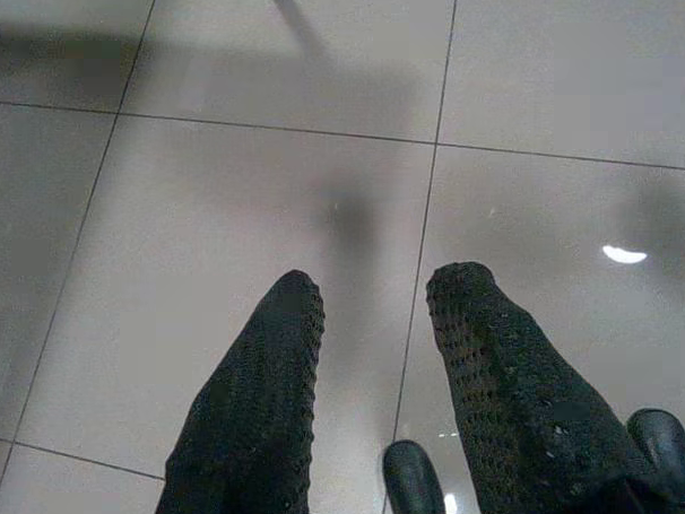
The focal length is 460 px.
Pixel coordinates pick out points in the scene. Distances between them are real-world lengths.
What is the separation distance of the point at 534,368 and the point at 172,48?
3.150 ft

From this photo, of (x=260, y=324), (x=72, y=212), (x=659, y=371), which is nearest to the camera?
(x=260, y=324)

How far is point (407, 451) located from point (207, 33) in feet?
2.594

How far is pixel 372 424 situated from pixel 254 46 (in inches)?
26.41

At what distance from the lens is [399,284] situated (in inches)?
27.26

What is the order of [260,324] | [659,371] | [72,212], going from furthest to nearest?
[72,212] → [659,371] → [260,324]

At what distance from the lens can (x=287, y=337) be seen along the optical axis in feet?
0.241

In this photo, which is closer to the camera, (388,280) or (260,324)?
(260,324)

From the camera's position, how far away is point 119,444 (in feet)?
2.318

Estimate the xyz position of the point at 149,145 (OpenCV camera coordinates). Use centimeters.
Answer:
(-34.6, -20.1, 83.1)

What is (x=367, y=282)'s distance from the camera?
700 millimetres

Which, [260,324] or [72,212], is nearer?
[260,324]

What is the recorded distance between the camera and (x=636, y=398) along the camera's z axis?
62.1 centimetres

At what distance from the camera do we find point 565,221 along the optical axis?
0.683m

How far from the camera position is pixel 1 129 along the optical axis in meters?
0.881

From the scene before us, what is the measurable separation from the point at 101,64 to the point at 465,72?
671mm

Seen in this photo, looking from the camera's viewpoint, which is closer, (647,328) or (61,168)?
(647,328)

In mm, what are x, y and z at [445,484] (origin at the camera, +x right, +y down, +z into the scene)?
(138, 305, 625)

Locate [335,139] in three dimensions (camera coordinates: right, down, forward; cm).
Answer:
(-1.3, -19.4, 76.5)

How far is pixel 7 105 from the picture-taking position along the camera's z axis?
0.889 metres

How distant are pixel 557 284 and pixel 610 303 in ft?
0.245

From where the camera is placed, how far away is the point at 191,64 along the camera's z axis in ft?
2.784
